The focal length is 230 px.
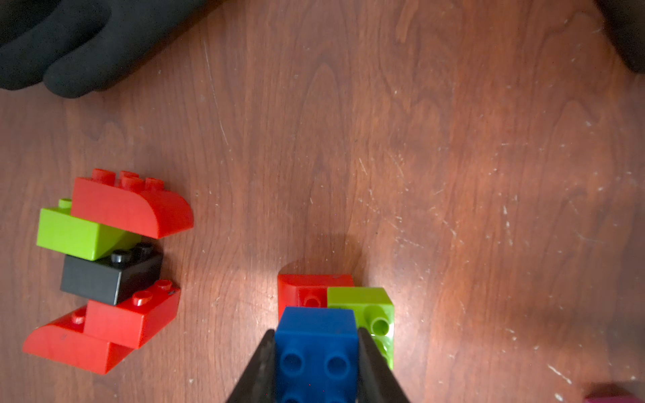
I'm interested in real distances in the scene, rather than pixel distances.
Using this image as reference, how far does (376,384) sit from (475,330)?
125 mm

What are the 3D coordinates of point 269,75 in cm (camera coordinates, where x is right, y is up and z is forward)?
(-3.0, 7.7, 14.0)

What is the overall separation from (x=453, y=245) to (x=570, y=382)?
117mm

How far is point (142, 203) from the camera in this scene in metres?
0.117

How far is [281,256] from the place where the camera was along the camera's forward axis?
0.490ft

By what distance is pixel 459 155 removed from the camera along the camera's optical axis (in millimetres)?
141

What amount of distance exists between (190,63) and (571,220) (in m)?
0.256

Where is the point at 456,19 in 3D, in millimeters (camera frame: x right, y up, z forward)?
(83, 105, 134)

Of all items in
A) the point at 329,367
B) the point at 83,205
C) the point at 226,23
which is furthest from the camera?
the point at 226,23

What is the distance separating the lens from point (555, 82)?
0.135m

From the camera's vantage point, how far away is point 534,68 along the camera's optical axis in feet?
0.444

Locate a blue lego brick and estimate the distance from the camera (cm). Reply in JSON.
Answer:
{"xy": [316, 352], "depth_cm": 7.7}

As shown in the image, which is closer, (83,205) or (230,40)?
(83,205)

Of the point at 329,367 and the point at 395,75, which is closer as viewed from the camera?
the point at 329,367

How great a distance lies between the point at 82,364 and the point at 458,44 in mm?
279

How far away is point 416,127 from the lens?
14.0cm

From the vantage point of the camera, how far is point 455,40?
0.445 ft

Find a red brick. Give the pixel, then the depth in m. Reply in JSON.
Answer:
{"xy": [307, 289], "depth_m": 0.127}

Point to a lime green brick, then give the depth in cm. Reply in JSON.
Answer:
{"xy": [370, 314], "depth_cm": 10.7}

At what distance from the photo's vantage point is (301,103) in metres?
0.141
